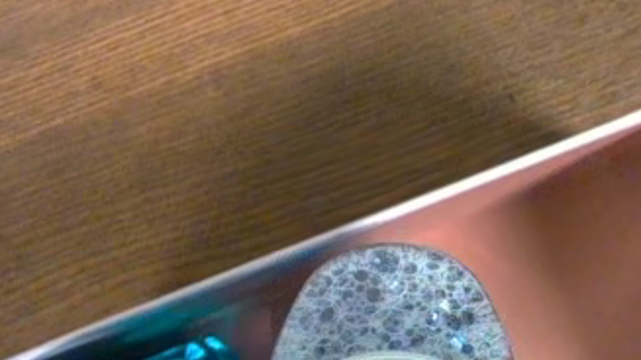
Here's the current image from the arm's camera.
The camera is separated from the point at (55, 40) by 10.3 inches.
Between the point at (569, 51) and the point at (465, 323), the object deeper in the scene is the point at (569, 51).
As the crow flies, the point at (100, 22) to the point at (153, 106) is 1.6 inches.
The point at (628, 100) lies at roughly 9.2 inches from the camera.
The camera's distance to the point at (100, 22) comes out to 10.3 inches.
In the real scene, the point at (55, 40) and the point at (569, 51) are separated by 7.8 inches, point to point.
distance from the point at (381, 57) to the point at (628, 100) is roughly 3.8 inches
